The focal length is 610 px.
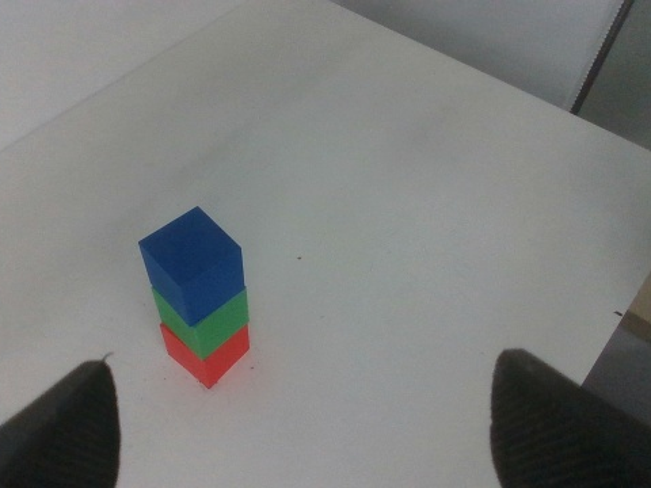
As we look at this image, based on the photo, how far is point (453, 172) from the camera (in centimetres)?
65.4

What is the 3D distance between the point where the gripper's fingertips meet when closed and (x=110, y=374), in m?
0.038

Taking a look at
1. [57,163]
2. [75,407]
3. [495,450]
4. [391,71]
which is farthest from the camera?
[391,71]

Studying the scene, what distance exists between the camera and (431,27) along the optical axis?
960mm

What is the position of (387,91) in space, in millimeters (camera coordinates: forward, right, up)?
(730, 72, 180)

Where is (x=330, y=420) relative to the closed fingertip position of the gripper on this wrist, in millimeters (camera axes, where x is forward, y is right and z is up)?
(374, 7, -113)

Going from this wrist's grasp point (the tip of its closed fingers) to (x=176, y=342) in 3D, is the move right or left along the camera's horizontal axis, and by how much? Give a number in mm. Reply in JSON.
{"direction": "left", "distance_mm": 115}

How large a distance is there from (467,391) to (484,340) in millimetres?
51

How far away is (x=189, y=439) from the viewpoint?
0.480m

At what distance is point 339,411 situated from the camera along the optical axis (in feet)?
1.632

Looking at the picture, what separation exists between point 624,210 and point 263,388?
0.398 meters

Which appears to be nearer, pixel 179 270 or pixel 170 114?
pixel 179 270

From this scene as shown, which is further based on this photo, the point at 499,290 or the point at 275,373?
the point at 499,290

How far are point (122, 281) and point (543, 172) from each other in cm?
44.0

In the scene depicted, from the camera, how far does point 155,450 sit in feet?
1.553

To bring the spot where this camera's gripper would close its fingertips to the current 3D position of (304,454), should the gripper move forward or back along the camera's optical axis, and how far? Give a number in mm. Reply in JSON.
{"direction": "forward", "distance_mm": 357}

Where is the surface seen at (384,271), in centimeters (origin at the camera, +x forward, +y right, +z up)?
(57.9, 5.5, -2.6)

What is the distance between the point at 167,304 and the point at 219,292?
43 mm

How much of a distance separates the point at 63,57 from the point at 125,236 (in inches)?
8.84

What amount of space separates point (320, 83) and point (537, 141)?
25.5 cm

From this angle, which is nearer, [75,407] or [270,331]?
[75,407]

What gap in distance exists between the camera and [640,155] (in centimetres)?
67.5

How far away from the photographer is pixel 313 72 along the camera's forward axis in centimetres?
74.9

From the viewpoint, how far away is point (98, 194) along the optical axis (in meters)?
0.630

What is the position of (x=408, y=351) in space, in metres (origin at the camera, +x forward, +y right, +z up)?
(0.531, 0.071, -0.092)

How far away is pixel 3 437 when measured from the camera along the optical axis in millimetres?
85

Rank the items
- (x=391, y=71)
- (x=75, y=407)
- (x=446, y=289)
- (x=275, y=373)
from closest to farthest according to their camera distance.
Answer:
1. (x=75, y=407)
2. (x=275, y=373)
3. (x=446, y=289)
4. (x=391, y=71)
